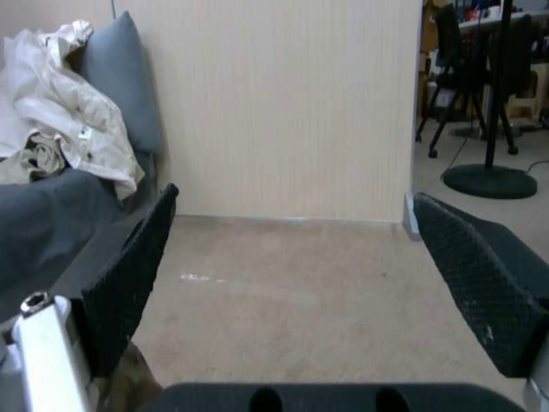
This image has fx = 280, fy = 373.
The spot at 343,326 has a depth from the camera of 72.5 centimetres.
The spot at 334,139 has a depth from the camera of 114.8 centimetres.
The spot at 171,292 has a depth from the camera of 90.1 centimetres.
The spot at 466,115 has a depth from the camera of 283.2 centimetres.
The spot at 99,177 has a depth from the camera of 102.6 centimetres.
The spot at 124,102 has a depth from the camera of 116.5 centimetres.
